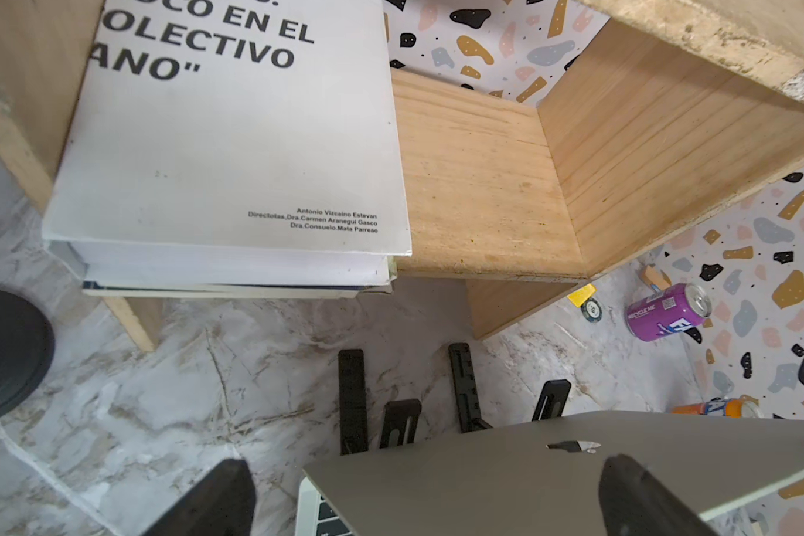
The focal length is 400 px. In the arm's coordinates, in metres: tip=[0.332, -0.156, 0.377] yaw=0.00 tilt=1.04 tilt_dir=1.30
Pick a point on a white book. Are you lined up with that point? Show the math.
White book: at (232, 168)
Going straight down, the gripper lands at: (296, 490)
Gap right in the image ≈ -0.070 m
Gap up in the image ≈ 0.125 m
Image right, in the arm's axes = (cos(yaw), sin(yaw)) = (cos(0.00), sin(0.00)) = (1.000, 0.000)
Image up, in the arm's axes = (-sin(yaw), cos(yaw)) = (0.000, 1.000)
Move = gap right · image right + gap up · image up = -0.070 · (1.000, 0.000) + 0.125 · (0.000, 1.000) = (-0.070, 0.125) m
Target = tip + move = (0.332, -0.156) + (-0.070, 0.125) = (0.262, -0.031) m
Distance to move = √((-0.070)² + 0.125²) = 0.143 m
Lined up (within 0.02 m)? 0.143 ≥ 0.02, so no
